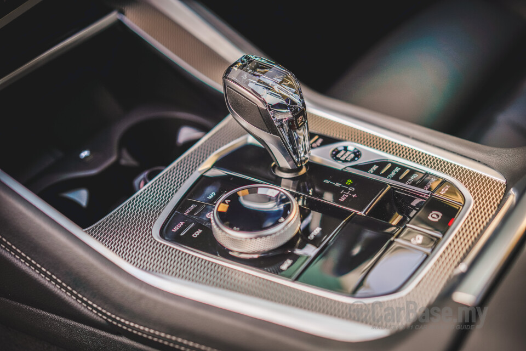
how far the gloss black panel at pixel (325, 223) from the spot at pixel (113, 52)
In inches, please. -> 10 in
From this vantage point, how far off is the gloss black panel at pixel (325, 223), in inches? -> 19 in
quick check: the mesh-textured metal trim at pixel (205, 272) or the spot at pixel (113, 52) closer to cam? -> the mesh-textured metal trim at pixel (205, 272)
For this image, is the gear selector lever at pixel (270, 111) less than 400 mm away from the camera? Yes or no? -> no
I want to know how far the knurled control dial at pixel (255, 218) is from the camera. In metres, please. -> 0.47 m
